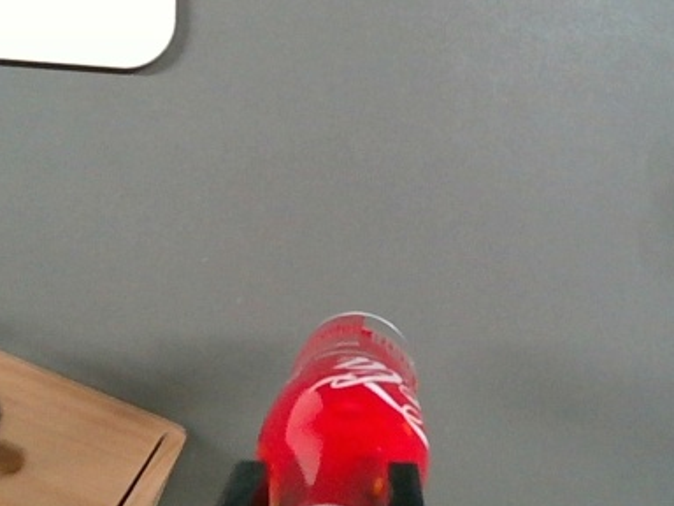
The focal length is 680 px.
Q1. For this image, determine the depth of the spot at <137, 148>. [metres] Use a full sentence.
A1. Along the camera's viewing axis, the spot at <137, 148> is 0.486 m out.

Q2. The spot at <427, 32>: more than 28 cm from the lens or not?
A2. Yes.

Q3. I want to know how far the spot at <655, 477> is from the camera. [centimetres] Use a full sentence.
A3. Looking through the camera, the spot at <655, 477> is about 53.8 cm away.

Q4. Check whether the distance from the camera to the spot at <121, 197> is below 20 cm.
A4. No.

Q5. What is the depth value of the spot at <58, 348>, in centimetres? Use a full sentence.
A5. Measured from the camera, the spot at <58, 348> is 51.0 cm away.

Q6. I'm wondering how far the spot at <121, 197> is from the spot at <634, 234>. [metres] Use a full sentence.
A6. distance from the spot at <634, 234> to the spot at <121, 197> is roughly 0.380 m

